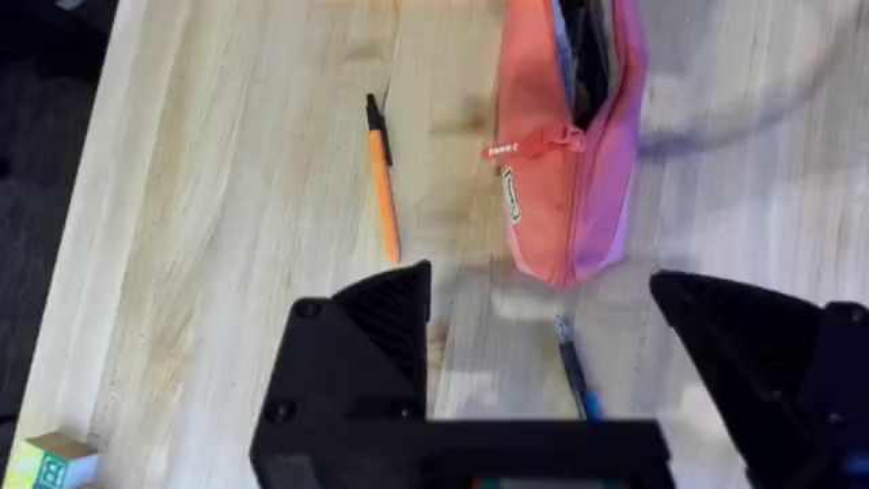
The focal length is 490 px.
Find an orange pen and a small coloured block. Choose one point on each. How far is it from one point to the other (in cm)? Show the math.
Orange pen: at (383, 177), depth ≈ 40.8 cm
Small coloured block: at (49, 466), depth ≈ 42.9 cm
Gap in the image plane ≈ 38.3 cm
Depth gap = 42.9 - 40.8 = 2.1 cm
Total distance = √(gap in the image plane² + depth gap²) = √(38.3² + 2.1²) = 38.4 cm
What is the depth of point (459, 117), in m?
0.404
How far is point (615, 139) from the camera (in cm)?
29.3
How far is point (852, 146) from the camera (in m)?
0.332
